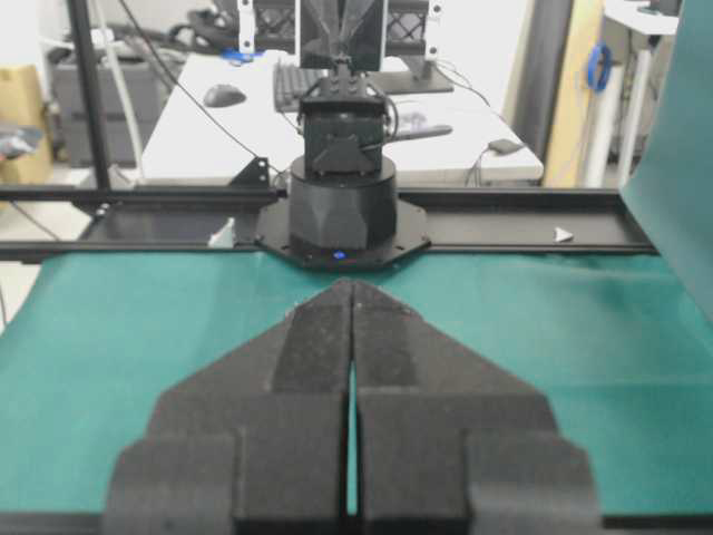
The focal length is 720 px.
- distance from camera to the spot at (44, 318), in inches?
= 26.7
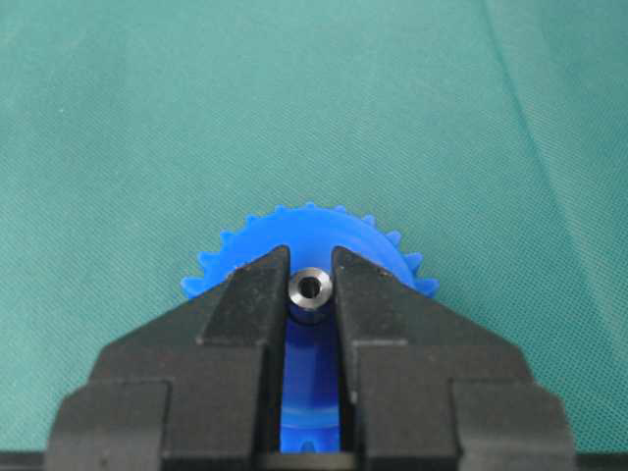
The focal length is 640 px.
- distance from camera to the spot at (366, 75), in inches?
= 10.3
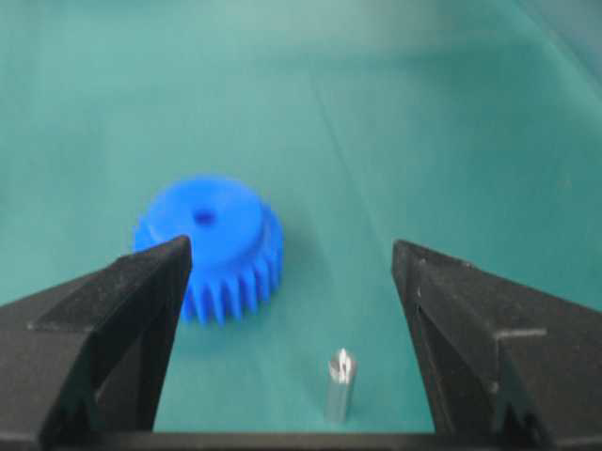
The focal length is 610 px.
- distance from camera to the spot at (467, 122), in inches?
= 17.3
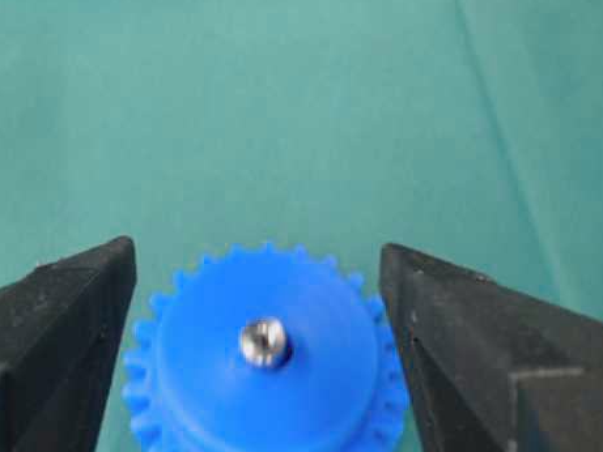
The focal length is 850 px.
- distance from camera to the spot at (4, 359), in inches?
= 3.8
